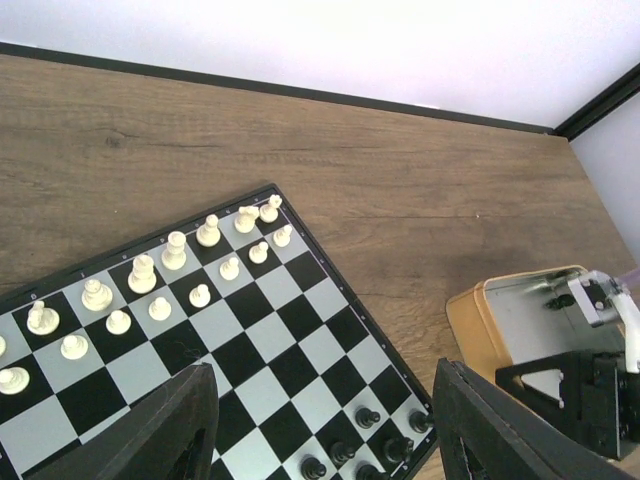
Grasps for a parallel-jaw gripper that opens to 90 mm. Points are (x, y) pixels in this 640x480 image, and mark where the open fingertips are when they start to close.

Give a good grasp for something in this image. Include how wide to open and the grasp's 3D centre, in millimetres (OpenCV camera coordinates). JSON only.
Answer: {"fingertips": [[271, 252], [291, 223]], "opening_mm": 38, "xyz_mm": [-39, -5, 362]}

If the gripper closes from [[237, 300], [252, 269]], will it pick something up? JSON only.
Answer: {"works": false, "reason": "misses"}

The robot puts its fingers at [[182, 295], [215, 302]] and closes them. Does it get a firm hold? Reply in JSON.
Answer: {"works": true}

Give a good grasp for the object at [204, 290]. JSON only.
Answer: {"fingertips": [[191, 315], [207, 281]]}

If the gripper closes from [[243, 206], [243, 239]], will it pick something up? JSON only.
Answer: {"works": true}

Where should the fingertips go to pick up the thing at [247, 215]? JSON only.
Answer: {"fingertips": [[231, 209], [257, 235]]}

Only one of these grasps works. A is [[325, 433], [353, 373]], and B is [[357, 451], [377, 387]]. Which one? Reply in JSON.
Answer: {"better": "B", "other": "misses"}

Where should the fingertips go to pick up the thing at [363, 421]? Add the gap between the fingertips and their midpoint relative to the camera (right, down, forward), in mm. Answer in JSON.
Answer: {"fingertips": [[349, 415], [383, 419]], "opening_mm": 31, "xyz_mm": [34, 141, 316]}

